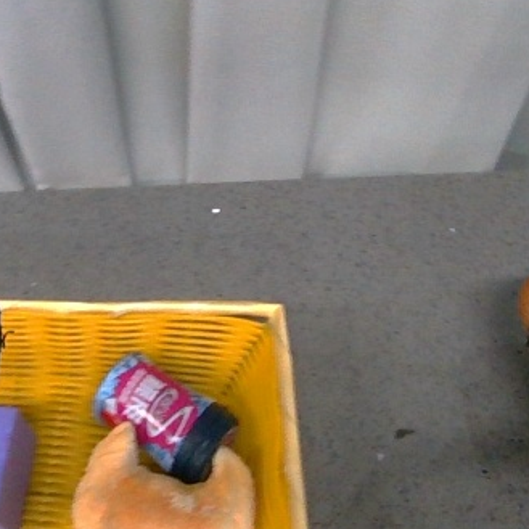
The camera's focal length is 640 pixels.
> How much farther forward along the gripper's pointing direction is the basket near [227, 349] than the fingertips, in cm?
Approximately 22.4 centimeters
